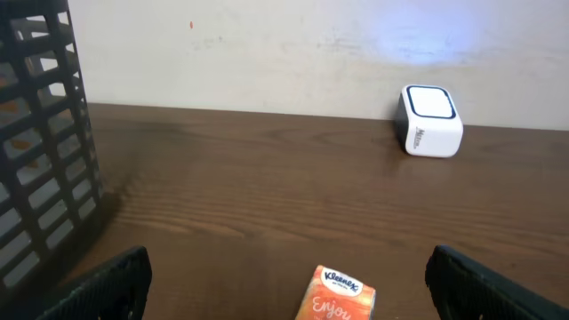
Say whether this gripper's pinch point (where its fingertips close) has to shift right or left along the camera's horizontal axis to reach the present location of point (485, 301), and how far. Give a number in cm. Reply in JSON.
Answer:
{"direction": "right", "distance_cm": 4.9}

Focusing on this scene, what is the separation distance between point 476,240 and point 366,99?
32.7cm

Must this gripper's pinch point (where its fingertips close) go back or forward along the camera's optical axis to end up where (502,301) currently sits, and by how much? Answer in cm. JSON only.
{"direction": "back", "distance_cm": 3.2}

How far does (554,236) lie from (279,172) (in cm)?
34.5

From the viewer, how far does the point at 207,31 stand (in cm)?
52.0

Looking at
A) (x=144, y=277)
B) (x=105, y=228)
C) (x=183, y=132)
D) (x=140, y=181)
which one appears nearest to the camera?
(x=144, y=277)

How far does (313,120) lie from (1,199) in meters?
0.467

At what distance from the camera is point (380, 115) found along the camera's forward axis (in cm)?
58.3

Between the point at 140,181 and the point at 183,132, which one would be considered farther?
the point at 183,132

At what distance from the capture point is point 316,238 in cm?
31.8

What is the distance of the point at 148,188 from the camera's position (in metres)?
0.375

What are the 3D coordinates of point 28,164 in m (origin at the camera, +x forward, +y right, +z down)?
(0.209, -0.188, 0.003)

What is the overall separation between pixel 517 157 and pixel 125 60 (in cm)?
73.2

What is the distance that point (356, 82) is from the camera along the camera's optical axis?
55.2cm

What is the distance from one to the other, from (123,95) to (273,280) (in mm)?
518

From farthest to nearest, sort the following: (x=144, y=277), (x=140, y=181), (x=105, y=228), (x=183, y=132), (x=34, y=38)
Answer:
(x=183, y=132) → (x=140, y=181) → (x=105, y=228) → (x=34, y=38) → (x=144, y=277)

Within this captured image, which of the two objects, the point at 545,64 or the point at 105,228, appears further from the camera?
the point at 545,64

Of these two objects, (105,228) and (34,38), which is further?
(105,228)

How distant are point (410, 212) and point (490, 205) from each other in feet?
0.378

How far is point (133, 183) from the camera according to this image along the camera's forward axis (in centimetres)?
38.2

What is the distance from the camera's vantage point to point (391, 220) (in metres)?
0.347

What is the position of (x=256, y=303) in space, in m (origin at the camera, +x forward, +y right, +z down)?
(0.252, -0.026, 0.125)

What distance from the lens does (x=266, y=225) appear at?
33.2 cm

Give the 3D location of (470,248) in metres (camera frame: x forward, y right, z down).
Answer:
(0.317, 0.205, 0.097)

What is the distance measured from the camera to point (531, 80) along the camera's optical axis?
20.97 inches

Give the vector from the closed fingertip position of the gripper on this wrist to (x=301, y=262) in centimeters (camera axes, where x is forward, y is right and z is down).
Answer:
(19.5, 1.7, 6.9)

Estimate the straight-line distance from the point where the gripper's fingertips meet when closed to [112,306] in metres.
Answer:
0.049
